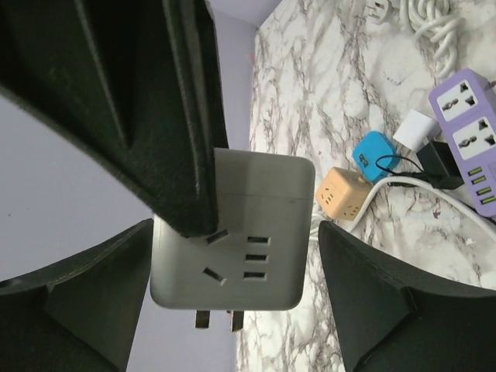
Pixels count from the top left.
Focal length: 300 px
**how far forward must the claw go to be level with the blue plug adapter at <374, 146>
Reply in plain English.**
Roughly 24.2 centimeters.

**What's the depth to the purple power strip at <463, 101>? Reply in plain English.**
Looks like 31.9 centimeters.

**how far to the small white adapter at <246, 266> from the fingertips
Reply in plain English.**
My estimate: 4.1 centimeters.

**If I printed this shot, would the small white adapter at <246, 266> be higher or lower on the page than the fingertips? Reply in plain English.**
In the shot, the small white adapter at <246, 266> appears lower than the fingertips.

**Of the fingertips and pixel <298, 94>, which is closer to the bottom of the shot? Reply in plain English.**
The fingertips are closer to the bottom edge than pixel <298, 94>.

